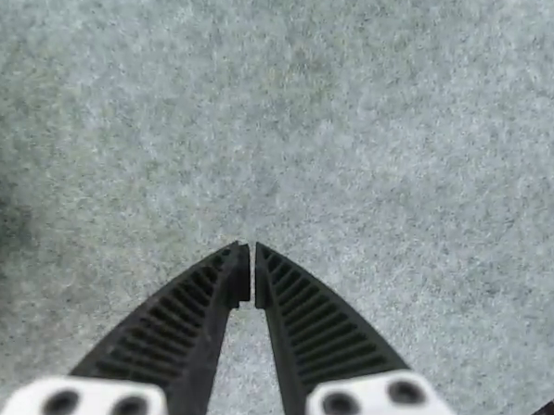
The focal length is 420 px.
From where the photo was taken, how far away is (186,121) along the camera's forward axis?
173mm

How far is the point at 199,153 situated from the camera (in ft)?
0.579

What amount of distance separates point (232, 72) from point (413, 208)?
0.327 feet

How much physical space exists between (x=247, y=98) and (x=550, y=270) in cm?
16.6

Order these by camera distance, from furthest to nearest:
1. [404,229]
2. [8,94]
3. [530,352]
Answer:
[530,352] → [404,229] → [8,94]

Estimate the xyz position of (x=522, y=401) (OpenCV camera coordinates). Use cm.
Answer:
(12.8, 10.1, 22.1)

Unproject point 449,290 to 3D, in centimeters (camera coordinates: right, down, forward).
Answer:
(8.2, 3.9, 20.2)

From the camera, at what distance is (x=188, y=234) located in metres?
0.183

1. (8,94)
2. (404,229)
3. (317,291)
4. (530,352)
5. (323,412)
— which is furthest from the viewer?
(530,352)

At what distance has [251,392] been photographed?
0.667 ft

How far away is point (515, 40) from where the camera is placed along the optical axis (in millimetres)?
180

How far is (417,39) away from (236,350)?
159mm

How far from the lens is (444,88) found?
181 mm

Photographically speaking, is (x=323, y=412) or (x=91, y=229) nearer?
(x=323, y=412)

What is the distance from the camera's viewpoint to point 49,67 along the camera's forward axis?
0.163 meters

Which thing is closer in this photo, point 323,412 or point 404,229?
point 323,412

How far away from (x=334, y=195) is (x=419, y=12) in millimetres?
83

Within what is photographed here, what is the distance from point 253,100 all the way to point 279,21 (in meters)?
0.033

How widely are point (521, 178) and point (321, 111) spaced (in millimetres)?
98

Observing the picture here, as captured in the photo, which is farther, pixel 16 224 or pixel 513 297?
pixel 513 297

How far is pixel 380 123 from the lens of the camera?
7.15 inches

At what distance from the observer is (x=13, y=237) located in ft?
0.578

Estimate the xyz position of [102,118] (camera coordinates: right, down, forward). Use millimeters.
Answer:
(-70, -36, 170)
